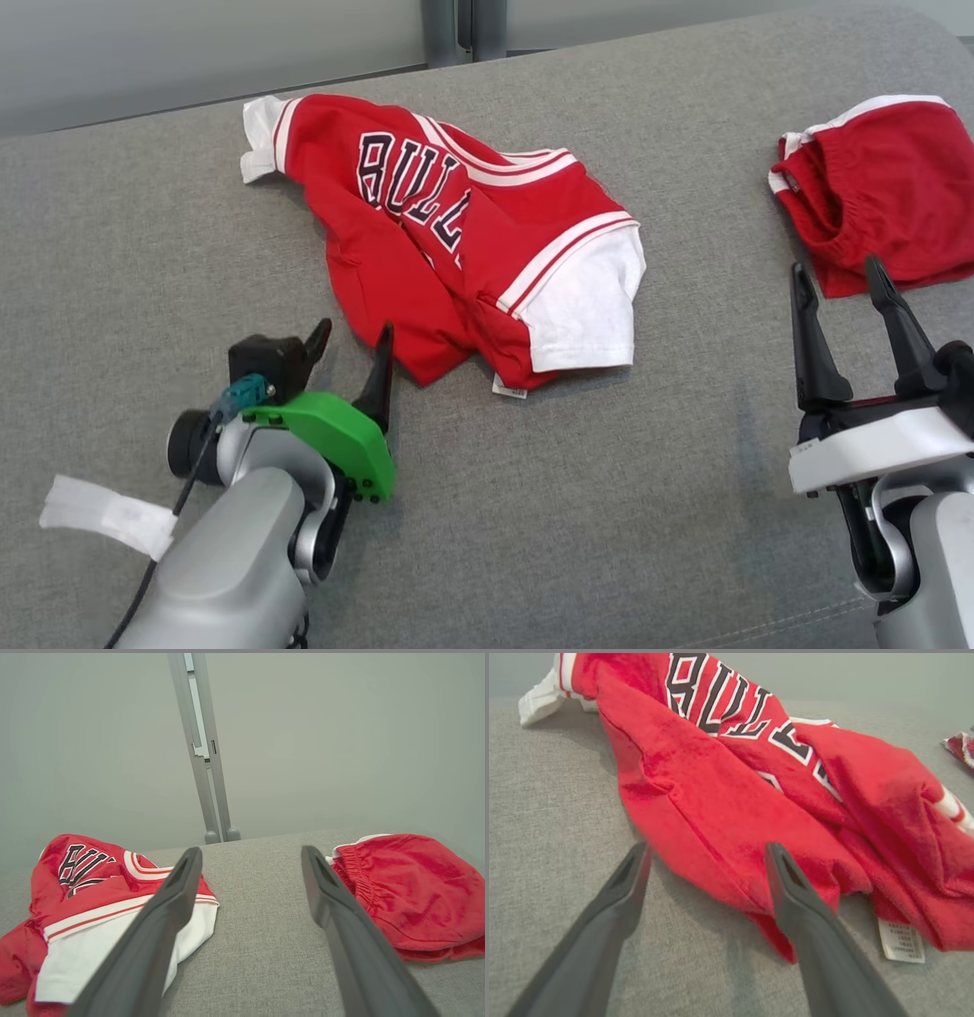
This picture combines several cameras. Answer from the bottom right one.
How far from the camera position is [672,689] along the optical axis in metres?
0.173

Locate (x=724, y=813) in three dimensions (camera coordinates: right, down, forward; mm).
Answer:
(-3, -11, 145)

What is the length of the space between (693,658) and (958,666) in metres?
0.995

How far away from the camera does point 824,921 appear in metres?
0.075

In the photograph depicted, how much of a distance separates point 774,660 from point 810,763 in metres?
0.597

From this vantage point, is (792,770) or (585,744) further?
(585,744)

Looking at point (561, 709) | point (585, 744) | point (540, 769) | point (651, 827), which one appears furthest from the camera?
point (561, 709)

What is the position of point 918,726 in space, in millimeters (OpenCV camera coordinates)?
(258, -150, 415)

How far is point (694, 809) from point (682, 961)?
7.2cm

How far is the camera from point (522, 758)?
6.60 inches

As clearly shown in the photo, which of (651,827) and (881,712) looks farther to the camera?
(881,712)

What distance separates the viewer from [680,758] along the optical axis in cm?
15.8

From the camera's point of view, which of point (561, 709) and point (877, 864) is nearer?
point (877, 864)

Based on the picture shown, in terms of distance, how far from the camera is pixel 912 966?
15.2 cm

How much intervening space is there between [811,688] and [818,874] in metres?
0.726

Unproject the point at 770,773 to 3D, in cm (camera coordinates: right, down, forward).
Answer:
(2.1, -3.3, 15.8)

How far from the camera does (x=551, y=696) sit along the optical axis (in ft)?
0.590

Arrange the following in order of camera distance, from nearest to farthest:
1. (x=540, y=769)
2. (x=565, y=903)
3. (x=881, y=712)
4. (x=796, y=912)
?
(x=796, y=912) < (x=565, y=903) < (x=540, y=769) < (x=881, y=712)

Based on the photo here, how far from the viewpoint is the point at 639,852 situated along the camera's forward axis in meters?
0.094

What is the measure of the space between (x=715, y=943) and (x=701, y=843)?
1.78 inches

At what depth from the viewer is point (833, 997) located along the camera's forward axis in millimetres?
62

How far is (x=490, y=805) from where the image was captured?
13.8cm

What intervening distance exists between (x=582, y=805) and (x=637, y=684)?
8.3 centimetres
